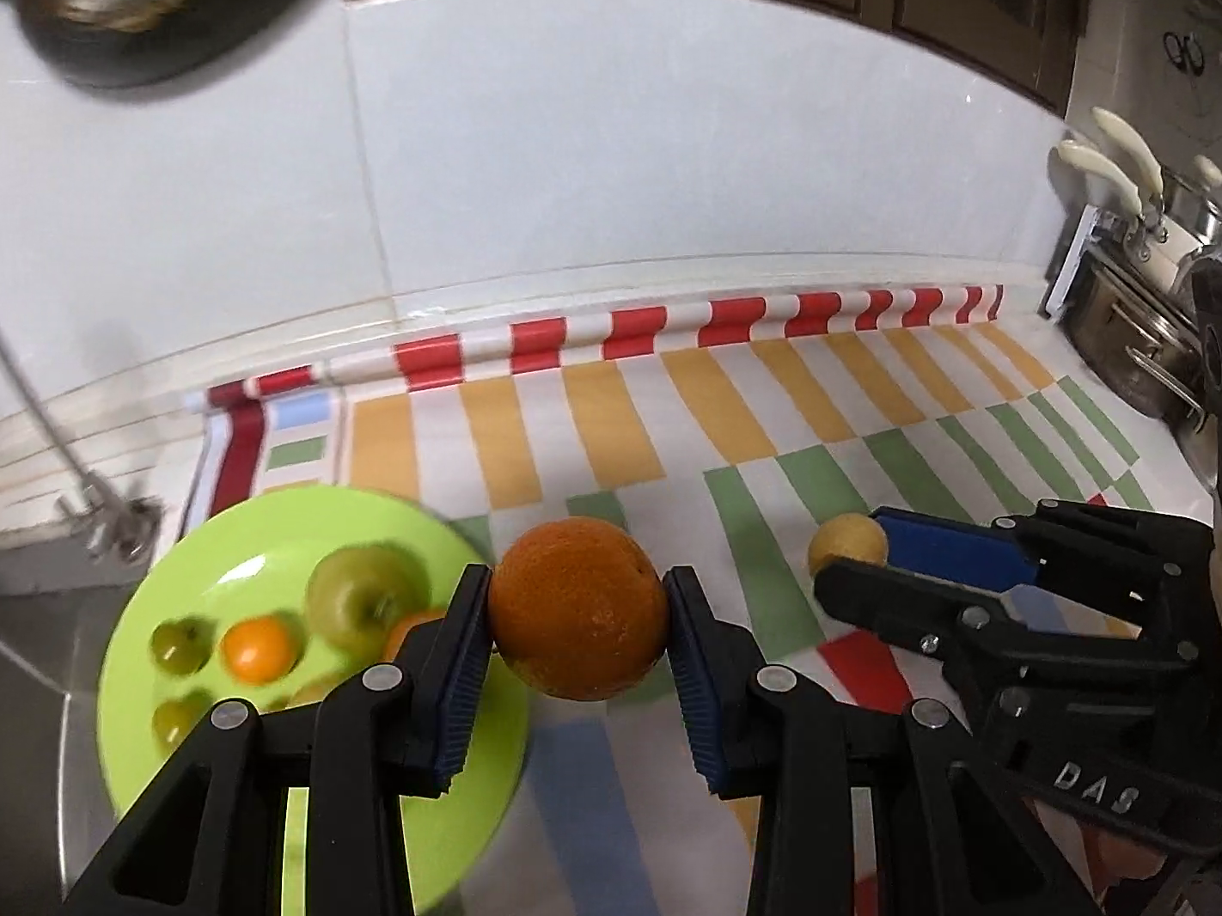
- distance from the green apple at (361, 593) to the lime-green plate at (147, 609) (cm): 14.6
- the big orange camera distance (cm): 9.6
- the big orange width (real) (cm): 3.7
